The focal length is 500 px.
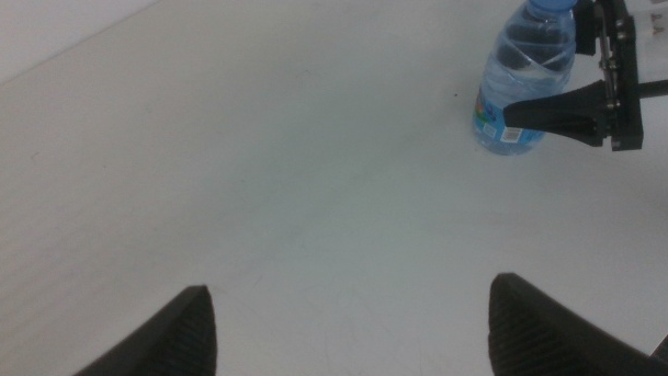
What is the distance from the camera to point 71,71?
0.555 metres

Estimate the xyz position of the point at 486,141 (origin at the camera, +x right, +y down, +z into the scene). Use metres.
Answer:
(0.134, -0.040, 0.435)

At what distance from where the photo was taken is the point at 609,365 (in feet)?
0.252

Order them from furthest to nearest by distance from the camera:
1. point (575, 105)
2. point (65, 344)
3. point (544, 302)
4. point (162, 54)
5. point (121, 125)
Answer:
point (162, 54), point (121, 125), point (65, 344), point (575, 105), point (544, 302)

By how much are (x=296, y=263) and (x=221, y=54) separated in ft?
0.917

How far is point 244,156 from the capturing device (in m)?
0.467

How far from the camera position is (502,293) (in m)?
0.109

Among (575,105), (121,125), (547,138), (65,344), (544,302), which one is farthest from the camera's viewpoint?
(121,125)

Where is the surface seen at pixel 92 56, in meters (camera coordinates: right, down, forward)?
(-0.273, -0.149, 0.568)

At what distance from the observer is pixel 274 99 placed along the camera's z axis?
50.8cm

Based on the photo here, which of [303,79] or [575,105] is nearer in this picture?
[575,105]

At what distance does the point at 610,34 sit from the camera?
1.095 feet

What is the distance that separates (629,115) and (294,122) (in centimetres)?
28.4

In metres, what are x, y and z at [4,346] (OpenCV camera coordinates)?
(-0.249, 0.120, 0.378)

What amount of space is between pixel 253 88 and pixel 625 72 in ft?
1.110

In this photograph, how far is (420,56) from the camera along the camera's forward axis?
524 millimetres

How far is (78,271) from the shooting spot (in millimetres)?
410

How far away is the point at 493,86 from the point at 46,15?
1.518ft

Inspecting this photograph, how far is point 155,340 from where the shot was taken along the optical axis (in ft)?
0.293

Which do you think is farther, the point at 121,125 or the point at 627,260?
the point at 121,125

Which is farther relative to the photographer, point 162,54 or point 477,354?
point 162,54

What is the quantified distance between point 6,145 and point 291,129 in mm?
287

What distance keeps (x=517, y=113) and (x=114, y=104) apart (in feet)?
1.297
